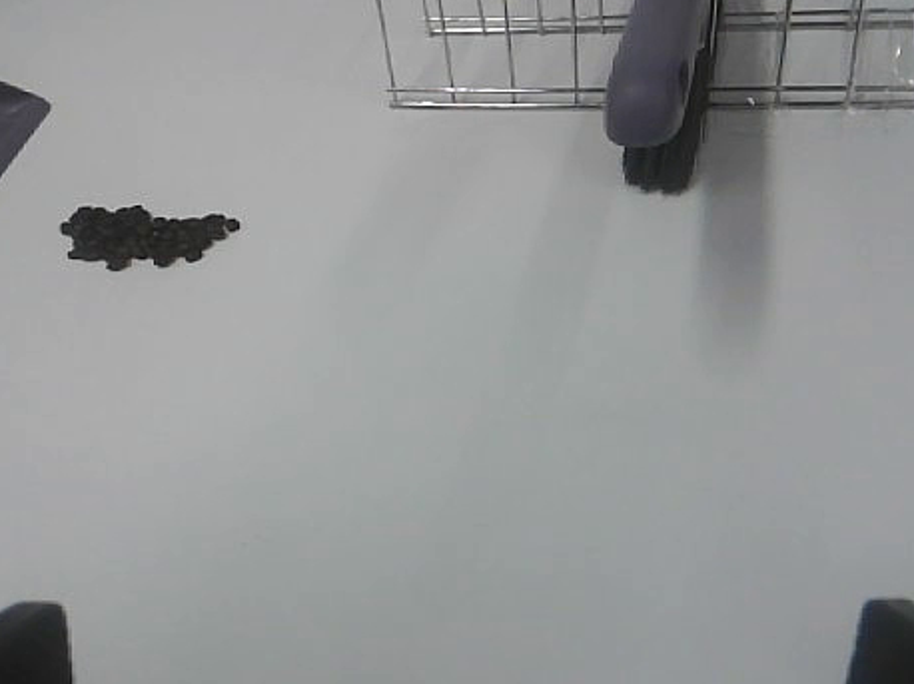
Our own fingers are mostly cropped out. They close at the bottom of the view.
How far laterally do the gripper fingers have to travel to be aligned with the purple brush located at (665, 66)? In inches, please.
3.1 to the right

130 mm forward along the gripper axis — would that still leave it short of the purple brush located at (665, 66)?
yes

